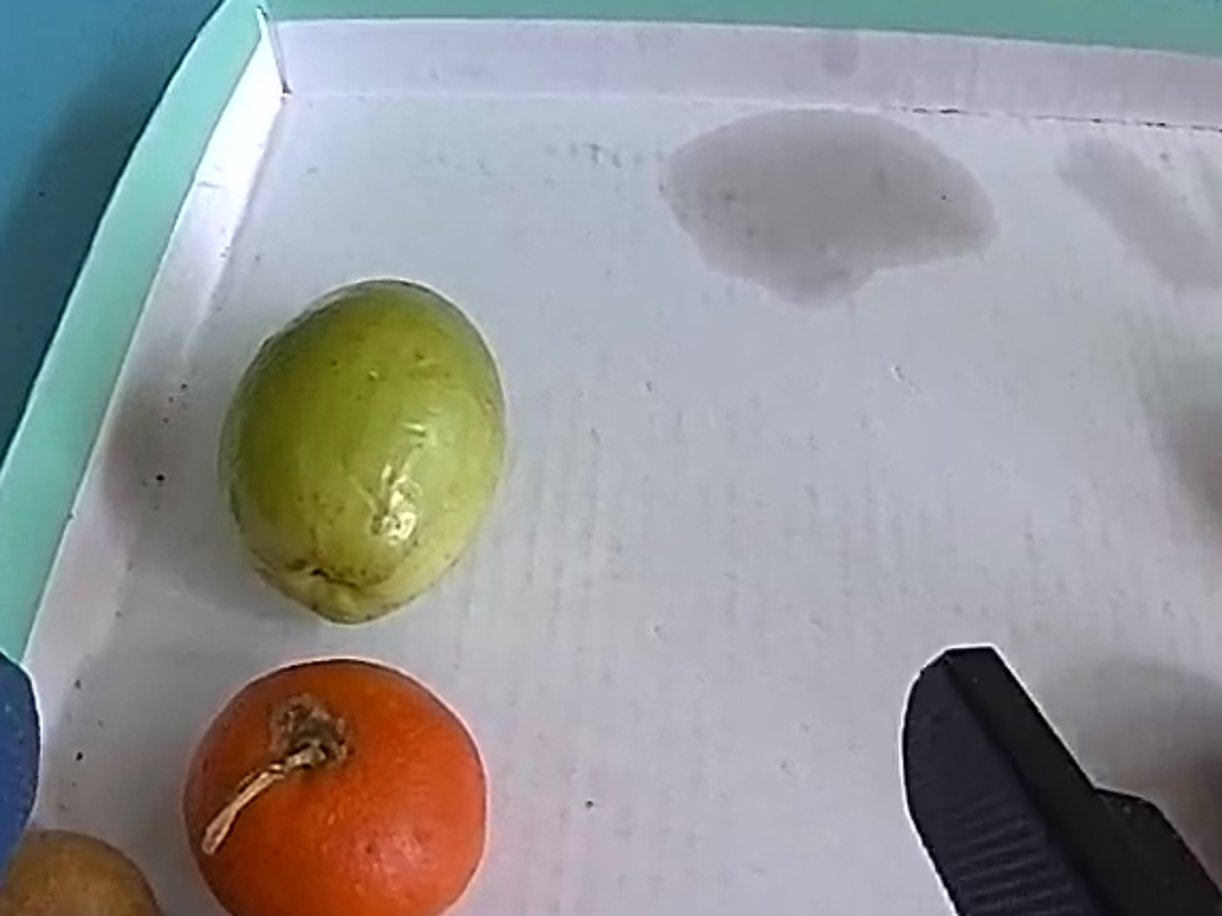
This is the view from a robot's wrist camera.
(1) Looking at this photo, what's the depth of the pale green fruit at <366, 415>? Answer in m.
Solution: 0.164 meters
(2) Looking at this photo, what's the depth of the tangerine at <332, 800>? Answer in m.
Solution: 0.135 meters
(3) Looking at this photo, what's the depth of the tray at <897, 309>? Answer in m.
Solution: 0.213 meters
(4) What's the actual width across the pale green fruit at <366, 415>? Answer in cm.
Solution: 4.2 centimeters
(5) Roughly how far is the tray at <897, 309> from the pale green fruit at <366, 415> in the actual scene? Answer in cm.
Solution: 10.0 centimeters
